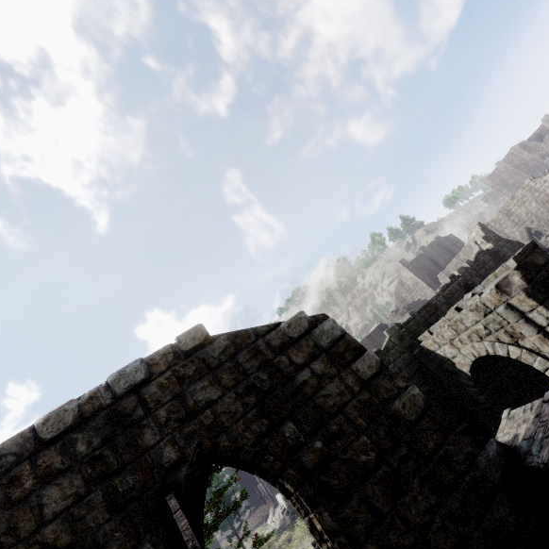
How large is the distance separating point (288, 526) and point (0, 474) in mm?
26696

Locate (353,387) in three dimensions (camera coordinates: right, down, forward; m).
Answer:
(1.43, 2.06, 5.59)

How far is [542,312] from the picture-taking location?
7.94 meters

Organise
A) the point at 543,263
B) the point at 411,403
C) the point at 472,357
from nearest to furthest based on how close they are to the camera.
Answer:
the point at 411,403, the point at 543,263, the point at 472,357

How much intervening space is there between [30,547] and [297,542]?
70.1 feet

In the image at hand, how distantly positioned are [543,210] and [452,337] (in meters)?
25.5

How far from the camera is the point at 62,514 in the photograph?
4275 mm

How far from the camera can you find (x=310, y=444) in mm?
5012

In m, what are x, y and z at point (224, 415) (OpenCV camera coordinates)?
(-0.86, 2.38, 5.14)

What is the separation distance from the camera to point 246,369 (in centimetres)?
560

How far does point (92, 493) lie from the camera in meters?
4.43

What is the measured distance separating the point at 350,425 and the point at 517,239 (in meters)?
33.9

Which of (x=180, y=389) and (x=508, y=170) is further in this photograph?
(x=508, y=170)

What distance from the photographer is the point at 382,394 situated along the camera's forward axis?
5.56m

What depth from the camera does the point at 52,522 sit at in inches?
166

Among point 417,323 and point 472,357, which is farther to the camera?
point 417,323

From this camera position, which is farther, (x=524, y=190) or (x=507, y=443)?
(x=524, y=190)

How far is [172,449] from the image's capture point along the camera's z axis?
481cm

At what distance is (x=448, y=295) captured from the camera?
14832 millimetres

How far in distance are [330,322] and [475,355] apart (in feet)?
23.2

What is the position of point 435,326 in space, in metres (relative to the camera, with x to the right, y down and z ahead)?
(5.90, 1.93, 11.21)

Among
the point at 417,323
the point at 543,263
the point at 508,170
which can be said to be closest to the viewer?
the point at 543,263

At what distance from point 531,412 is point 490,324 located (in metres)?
4.35
